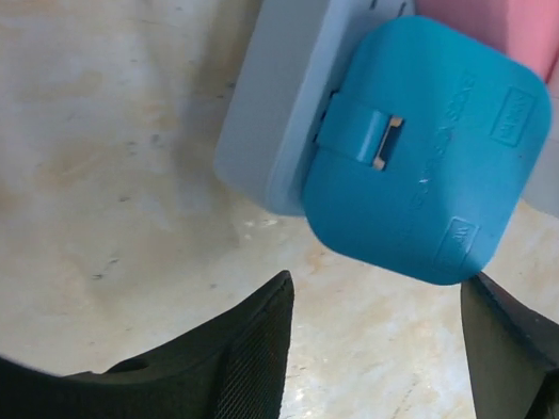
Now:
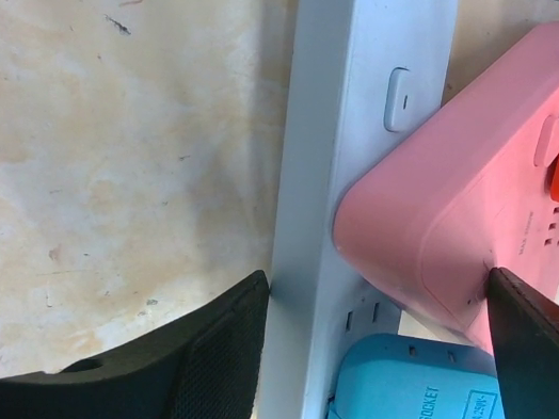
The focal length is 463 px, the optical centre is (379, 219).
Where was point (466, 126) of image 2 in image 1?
out of view
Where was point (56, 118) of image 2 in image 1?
out of view
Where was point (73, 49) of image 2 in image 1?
out of view
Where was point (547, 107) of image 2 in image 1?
out of view
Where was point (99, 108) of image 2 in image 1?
out of view
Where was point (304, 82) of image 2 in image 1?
out of view
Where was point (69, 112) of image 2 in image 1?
out of view
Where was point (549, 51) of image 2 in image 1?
out of view
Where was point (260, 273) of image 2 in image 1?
on the gripper
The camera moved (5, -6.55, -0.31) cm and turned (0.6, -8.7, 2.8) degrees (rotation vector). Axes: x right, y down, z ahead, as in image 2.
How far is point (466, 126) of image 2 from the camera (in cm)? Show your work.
Same point in image 1: out of view, so can't triangulate
Depth ≈ 13.6 cm
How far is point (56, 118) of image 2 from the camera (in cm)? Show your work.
Same point in image 1: out of view, so can't triangulate
Depth ≈ 12.5 cm
